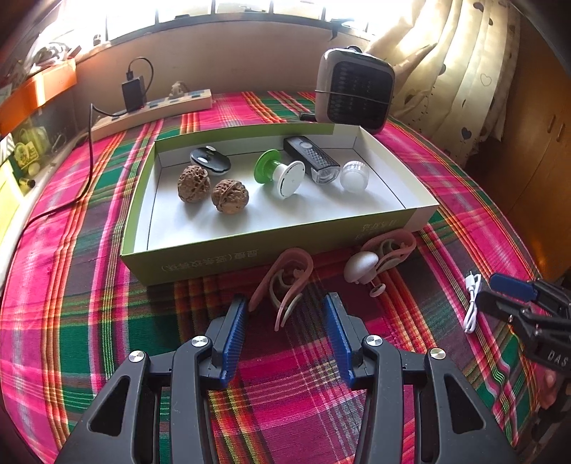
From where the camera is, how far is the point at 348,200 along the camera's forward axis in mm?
194

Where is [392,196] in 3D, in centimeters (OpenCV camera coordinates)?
(11.2, -4.9, 20.8)

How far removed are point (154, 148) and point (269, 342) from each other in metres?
0.203

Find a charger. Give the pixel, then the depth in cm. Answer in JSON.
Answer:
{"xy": [133, 94], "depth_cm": 25.9}

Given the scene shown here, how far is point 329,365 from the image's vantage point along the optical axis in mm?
110

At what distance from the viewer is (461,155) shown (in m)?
0.632

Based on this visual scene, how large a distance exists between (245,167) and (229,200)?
72 millimetres

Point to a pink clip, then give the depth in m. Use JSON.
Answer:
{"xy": [285, 281], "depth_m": 0.132}

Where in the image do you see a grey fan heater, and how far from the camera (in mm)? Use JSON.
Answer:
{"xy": [354, 93], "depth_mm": 245}

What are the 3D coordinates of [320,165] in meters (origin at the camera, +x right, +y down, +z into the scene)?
(0.032, -0.069, 0.187)

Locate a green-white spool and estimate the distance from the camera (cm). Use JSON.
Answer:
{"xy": [281, 174], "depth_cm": 16.2}

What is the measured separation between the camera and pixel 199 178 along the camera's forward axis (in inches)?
6.25

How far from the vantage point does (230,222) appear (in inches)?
6.47

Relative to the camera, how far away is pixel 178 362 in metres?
0.063

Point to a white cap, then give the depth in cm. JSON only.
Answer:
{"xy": [354, 176], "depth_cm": 18.5}

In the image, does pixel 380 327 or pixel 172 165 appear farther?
pixel 172 165

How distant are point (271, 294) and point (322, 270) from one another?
0.042 m

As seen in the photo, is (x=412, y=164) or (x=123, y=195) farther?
(x=412, y=164)

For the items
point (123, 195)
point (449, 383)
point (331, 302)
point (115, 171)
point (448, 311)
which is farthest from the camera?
point (115, 171)

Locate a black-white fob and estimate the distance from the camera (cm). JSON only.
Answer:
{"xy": [210, 164], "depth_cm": 17.8}

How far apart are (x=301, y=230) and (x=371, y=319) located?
0.241 ft

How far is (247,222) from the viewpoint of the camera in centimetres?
16.6

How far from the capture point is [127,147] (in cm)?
24.1
